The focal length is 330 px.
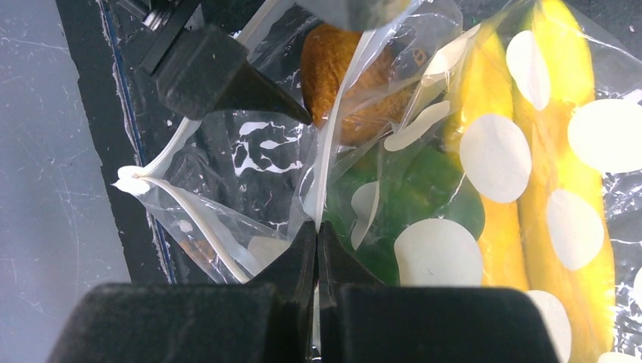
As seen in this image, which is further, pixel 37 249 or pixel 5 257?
pixel 5 257

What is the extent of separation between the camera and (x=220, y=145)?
0.258 metres

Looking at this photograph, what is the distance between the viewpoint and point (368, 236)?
0.129 meters

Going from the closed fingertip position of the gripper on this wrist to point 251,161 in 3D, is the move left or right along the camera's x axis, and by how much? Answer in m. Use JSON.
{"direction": "left", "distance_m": 0.045}

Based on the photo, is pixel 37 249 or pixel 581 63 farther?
pixel 37 249

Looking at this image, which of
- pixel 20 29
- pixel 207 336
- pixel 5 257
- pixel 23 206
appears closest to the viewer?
pixel 207 336

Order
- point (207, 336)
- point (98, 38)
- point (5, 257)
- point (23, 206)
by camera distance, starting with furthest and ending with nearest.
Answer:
point (5, 257)
point (23, 206)
point (98, 38)
point (207, 336)

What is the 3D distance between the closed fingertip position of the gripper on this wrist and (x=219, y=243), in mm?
45

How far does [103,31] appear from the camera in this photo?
0.276 metres

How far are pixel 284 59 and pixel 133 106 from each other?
5.97 inches

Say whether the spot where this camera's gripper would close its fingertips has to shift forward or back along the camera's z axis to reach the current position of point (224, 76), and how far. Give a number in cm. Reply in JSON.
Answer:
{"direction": "back", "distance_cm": 4.7}

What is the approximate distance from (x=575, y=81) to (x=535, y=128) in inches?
1.03

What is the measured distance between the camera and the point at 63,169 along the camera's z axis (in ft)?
1.100

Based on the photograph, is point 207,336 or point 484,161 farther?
point 484,161

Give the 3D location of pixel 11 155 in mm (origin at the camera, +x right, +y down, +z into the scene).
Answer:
(-348, -33, 365)

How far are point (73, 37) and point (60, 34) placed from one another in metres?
0.017

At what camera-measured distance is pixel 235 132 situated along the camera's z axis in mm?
250

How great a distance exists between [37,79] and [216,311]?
16.24 inches

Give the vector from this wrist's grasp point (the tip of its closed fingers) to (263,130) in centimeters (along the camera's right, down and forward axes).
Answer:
(-3.4, -5.7, 9.0)

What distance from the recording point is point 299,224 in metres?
0.246

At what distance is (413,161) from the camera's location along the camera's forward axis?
131 mm

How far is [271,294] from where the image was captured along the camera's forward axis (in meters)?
0.038

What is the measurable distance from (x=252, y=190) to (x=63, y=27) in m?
0.235

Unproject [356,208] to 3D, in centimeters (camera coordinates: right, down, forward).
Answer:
(1.4, 1.0, 13.5)

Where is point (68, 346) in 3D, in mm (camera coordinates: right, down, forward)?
(-24, 15, 31)

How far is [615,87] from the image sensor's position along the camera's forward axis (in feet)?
0.516

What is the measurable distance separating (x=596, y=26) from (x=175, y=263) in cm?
34.3
